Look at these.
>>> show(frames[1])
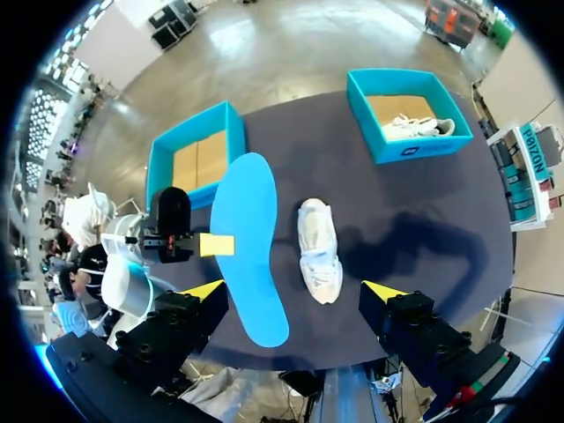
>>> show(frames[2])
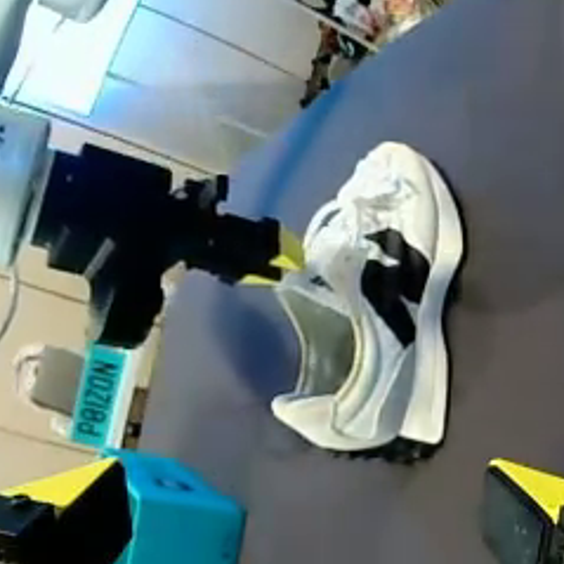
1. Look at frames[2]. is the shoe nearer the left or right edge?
right
